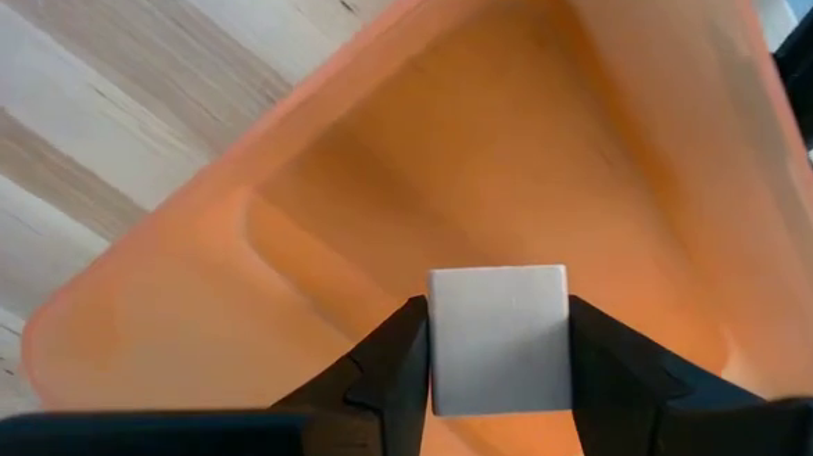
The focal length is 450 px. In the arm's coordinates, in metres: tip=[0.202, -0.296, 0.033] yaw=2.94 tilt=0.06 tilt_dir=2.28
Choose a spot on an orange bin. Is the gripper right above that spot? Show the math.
Orange bin: pixel (537, 125)
Where the gripper would land: (494, 314)
Error right in the image ≈ 0.017 m
Error up in the image ≈ 0.039 m
Image right, in the arm's axes = (cos(yaw), sin(yaw)) = (cos(2.94), sin(2.94)) = (-0.980, 0.200)
Image up, in the arm's axes = (-sin(yaw), cos(yaw)) = (-0.200, -0.980)
Move = error right * image right + error up * image up = 0.017 * (-0.980, 0.200) + 0.039 * (-0.200, -0.980) = (-0.024, -0.035) m
New position = tip + move = (0.202, -0.296) + (-0.024, -0.035) = (0.178, -0.331) m
Distance to move = sqrt((-0.024)^2 + (-0.035)^2) = 0.042 m
Lined up (within 0.02 m)? 0.042 >= 0.02, so no
